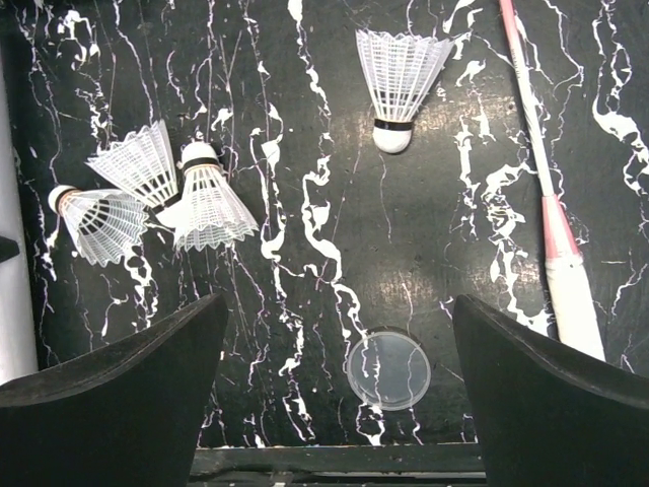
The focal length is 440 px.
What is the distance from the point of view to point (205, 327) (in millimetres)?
131

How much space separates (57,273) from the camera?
41.2cm

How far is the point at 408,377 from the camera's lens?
349mm

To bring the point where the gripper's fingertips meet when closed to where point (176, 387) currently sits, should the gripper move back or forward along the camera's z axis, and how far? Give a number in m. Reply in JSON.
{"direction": "back", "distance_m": 0.040}

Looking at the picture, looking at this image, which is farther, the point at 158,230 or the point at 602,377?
the point at 158,230

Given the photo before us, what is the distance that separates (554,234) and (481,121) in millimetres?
93

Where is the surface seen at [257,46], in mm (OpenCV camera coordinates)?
(-51, -149, 333)

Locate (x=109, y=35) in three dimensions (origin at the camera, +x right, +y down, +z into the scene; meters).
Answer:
(-0.174, -0.168, 0.360)

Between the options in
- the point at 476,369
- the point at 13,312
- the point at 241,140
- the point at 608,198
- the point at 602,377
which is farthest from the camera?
the point at 13,312

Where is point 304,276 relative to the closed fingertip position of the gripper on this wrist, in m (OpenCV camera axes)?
(-0.020, 0.005, 0.207)

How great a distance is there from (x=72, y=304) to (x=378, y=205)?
300 mm

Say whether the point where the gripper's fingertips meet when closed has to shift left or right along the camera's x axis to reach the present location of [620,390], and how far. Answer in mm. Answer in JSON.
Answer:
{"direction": "right", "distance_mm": 43}

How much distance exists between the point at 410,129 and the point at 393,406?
219mm

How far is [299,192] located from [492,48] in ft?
0.561

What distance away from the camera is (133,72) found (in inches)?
14.20

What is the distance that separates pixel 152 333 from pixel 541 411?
8.9 centimetres

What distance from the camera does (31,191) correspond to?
0.404 metres

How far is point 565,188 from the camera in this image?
0.979ft

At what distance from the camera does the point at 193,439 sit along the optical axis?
0.118m

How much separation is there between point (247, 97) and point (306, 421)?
10.71 inches

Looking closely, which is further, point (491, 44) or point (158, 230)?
point (158, 230)

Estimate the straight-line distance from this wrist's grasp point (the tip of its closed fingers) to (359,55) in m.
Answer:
0.200

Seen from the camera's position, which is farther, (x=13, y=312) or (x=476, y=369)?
(x=13, y=312)

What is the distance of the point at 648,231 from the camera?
0.290 m

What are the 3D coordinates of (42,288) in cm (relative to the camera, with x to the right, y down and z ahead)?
(-26.5, 4.2, 41.9)

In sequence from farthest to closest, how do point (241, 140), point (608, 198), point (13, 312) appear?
point (13, 312), point (241, 140), point (608, 198)

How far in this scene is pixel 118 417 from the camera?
81 millimetres
